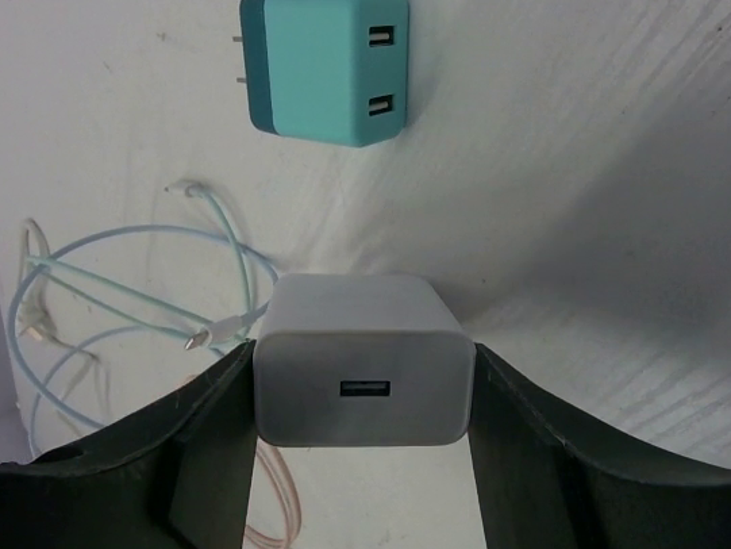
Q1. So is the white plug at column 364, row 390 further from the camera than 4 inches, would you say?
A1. Yes.

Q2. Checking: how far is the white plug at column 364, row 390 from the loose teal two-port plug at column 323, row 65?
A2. Approximately 3.4 inches.

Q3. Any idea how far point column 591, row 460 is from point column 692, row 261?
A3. Approximately 3.2 inches.

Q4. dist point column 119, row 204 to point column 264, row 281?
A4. Approximately 5.2 inches.

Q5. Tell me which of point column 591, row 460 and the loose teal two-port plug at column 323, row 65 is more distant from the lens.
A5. The loose teal two-port plug at column 323, row 65.

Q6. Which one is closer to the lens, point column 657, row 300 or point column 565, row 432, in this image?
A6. Point column 565, row 432.

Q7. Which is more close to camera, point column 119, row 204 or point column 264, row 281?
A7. Point column 264, row 281.

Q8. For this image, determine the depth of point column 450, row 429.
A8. Approximately 5.0 inches.

